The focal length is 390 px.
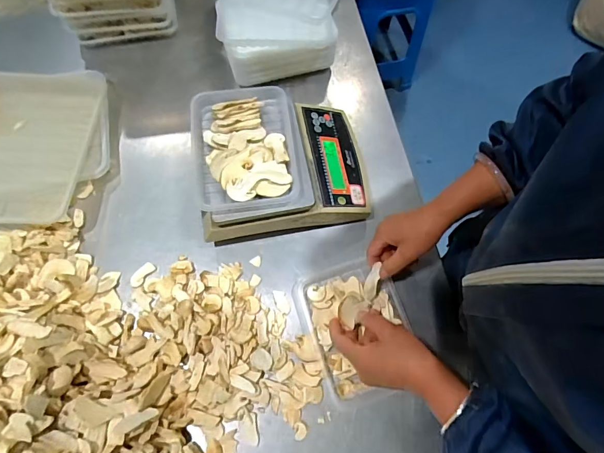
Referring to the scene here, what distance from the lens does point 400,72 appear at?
1518 mm

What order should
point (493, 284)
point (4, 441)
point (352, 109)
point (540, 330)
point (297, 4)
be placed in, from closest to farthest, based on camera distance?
point (540, 330), point (493, 284), point (4, 441), point (297, 4), point (352, 109)

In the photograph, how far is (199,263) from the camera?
1.933 feet

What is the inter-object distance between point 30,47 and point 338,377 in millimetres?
777

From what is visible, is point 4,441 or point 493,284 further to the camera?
point 4,441

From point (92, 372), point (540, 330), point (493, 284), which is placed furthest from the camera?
point (92, 372)

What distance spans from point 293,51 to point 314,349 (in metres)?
0.458

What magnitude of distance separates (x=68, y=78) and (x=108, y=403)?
51.2cm

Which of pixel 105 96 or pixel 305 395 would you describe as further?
pixel 105 96

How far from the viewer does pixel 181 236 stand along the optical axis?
601 millimetres

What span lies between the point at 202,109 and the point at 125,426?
1.363 feet

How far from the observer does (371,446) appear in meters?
0.514

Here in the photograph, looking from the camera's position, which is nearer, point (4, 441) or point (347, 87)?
point (4, 441)

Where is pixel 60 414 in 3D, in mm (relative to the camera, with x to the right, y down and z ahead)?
(-269, 210, 459)

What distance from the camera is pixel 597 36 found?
1.636 meters

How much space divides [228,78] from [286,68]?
14.4 cm

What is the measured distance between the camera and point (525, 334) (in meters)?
0.235

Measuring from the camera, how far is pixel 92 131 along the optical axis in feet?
2.090

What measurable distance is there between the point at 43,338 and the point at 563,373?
0.525 meters

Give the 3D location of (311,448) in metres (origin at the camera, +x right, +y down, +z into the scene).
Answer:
(0.014, 0.285, 0.514)

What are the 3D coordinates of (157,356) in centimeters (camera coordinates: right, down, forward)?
(-19.2, 17.3, 53.6)

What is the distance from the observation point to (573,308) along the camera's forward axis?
0.207m

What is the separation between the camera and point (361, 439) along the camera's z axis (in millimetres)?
516
